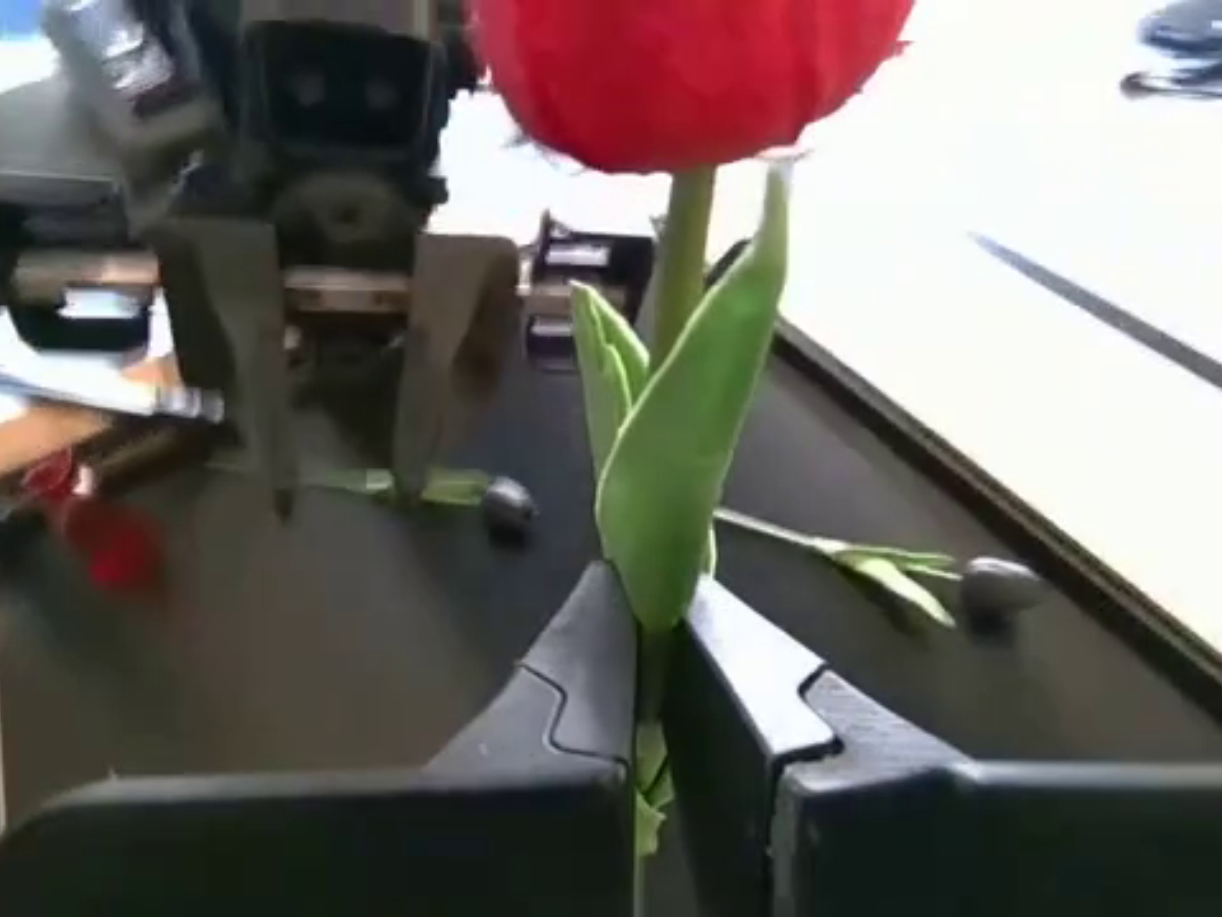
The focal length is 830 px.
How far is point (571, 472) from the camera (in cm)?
72.2
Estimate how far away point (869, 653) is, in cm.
57.3
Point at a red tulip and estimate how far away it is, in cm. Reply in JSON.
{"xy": [653, 85], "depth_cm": 7.5}
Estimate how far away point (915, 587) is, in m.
0.584
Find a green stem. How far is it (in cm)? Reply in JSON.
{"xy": [681, 258], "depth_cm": 9.1}
